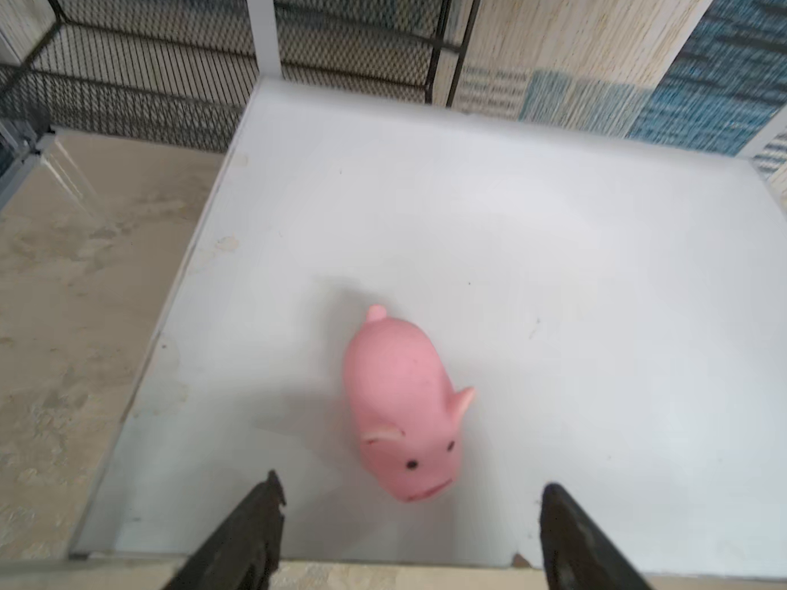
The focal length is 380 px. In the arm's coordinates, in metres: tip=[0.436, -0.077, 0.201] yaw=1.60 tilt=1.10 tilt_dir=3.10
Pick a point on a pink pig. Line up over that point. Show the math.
Pink pig: pixel (408, 406)
Going straight down, the gripper lands at: (398, 518)
Error right in the image: about 0.000 m
Error up in the image: about 0.021 m
Image right, in the arm's axes = (cos(yaw), sin(yaw)) = (cos(1.60), sin(1.60)) = (-0.029, 1.000)
Image up, in the arm's axes = (-sin(yaw), cos(yaw)) = (-1.000, -0.029)
Move = error right * image right + error up * image up = 0.000 * (-0.029, 1.000) + 0.021 * (-1.000, -0.029) = (-0.021, -0.001) m
Target = tip + move = (0.436, -0.077) + (-0.021, -0.001) = (0.415, -0.078) m
Distance to move = sqrt((-0.021)^2 + (-0.001)^2) = 0.021 m
Lined up before moving (within 0.02 m)? 0.021 >= 0.02, so no
